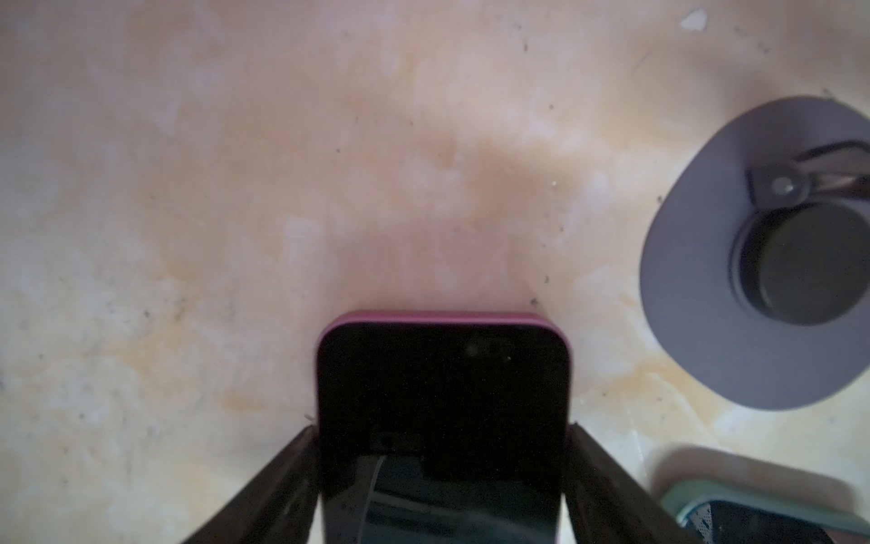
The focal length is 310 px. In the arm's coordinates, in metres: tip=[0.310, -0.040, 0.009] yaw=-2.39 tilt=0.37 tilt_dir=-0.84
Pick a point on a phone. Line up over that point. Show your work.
Phone: at (442, 391)
Going straight down, the gripper lands at: (438, 446)
Offset right in the image: about 0.001 m
Offset up in the image: about 0.020 m
Image right, in the arm's axes = (cos(yaw), sin(yaw)) = (cos(-2.39), sin(-2.39)) = (-0.731, -0.683)
Image up, in the arm's axes = (-sin(yaw), cos(yaw)) = (0.683, -0.731)
Move = offset right * image right + offset up * image up = 0.001 * (-0.731, -0.683) + 0.020 * (0.683, -0.731) = (0.013, -0.015) m
New position = tip + move = (0.310, -0.040) + (0.013, -0.015) = (0.323, -0.055) m
Length of the move = sqrt(0.013^2 + (-0.015)^2) = 0.01985 m
Already lined up (within 0.02 m)? 0.01985 < 0.02, so yes
